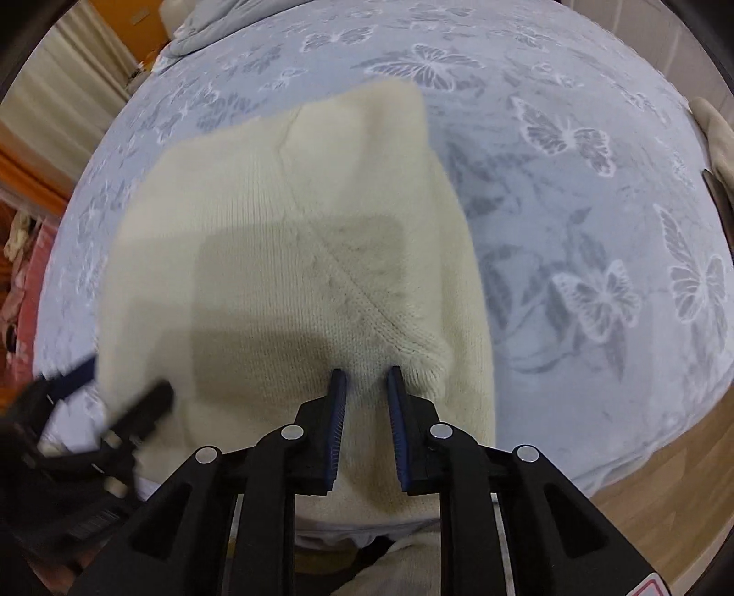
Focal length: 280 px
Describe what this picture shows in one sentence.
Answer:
A black two-fingered gripper is held over a folded cream knitted garment lying on a grey bedspread with a butterfly pattern.
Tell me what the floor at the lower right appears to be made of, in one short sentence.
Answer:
The floor appears to be made of wood or a wood-look material.
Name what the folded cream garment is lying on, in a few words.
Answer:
On a butterfly-patterned bedspread
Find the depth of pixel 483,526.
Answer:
4.2 cm
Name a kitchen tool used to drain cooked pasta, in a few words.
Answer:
A colander
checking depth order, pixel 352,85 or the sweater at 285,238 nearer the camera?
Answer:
the sweater at 285,238
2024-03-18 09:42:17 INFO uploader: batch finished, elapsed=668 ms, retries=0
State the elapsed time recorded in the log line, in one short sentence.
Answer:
The elapsed time recorded is 668 ms.
